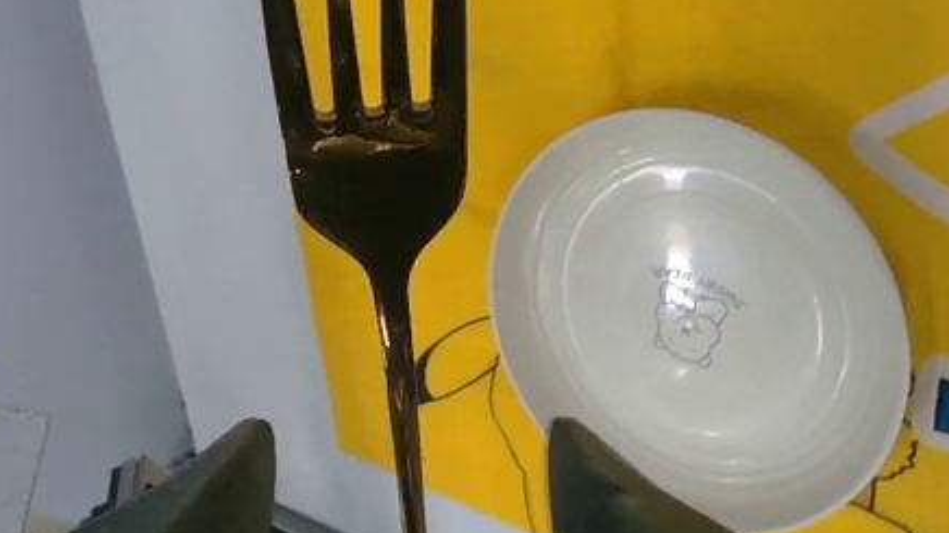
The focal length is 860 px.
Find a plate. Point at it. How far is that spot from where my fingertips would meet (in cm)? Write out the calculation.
Where the fingertips would meet: pixel (409, 425), depth ≈ 14.9 cm
Plate: pixel (695, 301), depth ≈ 38.6 cm
Forward = object depth − fingertip depth = 38.6 − 14.9 = 23.7 cm
Right of the fingertips ≈ 12.4 cm
Down from the fingertips ≈ -2.4 cm
Total distance = √(forward² + right² + down²) = √(23.7² + 12.4² + (-2.4)²) = 26.9 cm
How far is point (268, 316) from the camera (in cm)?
64.8
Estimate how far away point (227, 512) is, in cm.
10.3
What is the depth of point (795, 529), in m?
0.365
